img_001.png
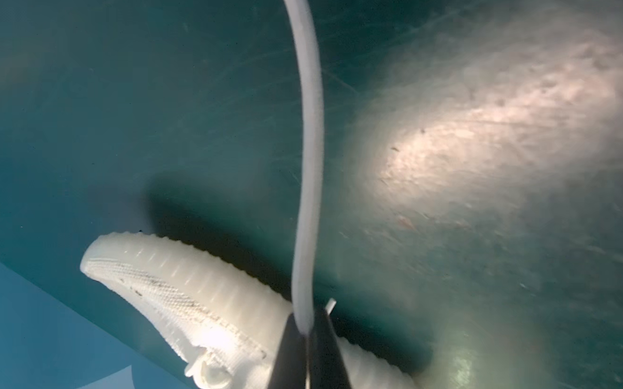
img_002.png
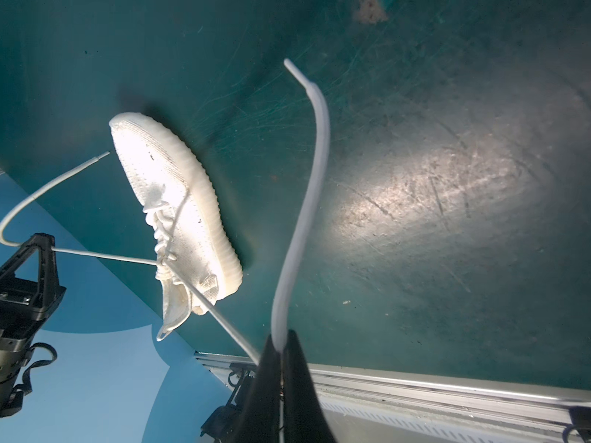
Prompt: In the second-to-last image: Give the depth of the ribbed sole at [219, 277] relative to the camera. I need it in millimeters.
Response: 167 mm

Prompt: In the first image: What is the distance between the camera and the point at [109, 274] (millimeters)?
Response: 175 mm

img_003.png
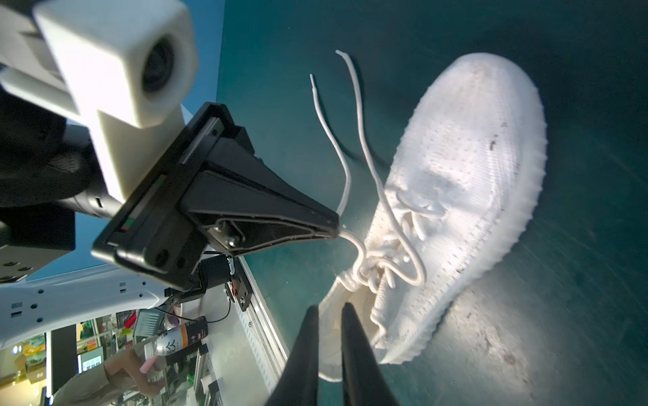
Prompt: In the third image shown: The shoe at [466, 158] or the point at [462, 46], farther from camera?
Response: the point at [462, 46]

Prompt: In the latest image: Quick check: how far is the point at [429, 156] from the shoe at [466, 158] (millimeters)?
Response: 21 mm

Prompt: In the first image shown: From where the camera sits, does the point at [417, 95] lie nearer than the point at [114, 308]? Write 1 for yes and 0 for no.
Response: 1

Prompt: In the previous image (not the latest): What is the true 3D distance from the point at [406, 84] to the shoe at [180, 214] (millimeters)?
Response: 246 mm

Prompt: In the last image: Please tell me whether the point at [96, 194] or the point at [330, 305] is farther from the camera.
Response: the point at [330, 305]

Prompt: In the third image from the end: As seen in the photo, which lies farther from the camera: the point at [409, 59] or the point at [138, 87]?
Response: the point at [138, 87]

